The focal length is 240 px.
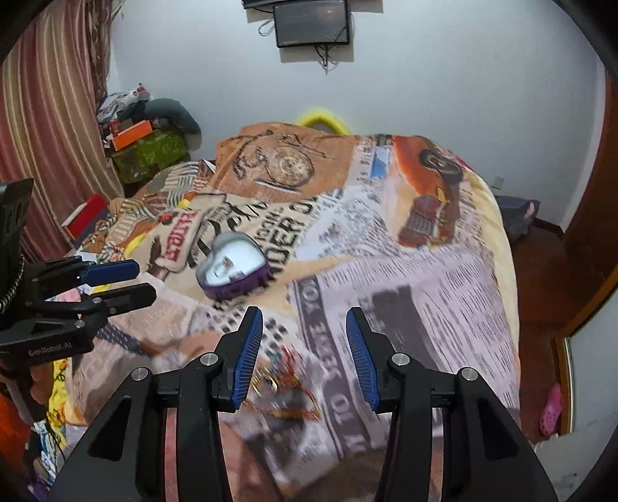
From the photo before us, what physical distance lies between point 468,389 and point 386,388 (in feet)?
0.10

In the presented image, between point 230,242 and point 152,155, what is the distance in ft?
4.67

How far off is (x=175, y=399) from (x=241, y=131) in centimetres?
85.2

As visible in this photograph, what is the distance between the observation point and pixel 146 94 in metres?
1.12

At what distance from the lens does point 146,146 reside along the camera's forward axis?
3.923 ft

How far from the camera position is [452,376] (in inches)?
2.63

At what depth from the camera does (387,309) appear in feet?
0.84

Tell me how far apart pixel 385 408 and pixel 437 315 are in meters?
0.23

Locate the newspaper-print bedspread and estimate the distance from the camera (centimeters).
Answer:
(425, 270), 28.7 centimeters

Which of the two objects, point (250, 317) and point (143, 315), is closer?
point (250, 317)

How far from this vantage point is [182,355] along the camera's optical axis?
21.2 cm

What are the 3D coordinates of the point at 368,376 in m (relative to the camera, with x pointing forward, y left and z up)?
(0.076, -0.024, -0.043)

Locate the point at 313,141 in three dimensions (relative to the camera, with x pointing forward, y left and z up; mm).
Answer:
(690, -38, 358)

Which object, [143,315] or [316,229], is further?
[316,229]

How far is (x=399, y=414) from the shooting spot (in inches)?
2.07

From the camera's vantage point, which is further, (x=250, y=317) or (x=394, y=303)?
(x=394, y=303)

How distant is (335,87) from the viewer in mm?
1096

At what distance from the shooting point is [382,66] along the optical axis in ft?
3.03
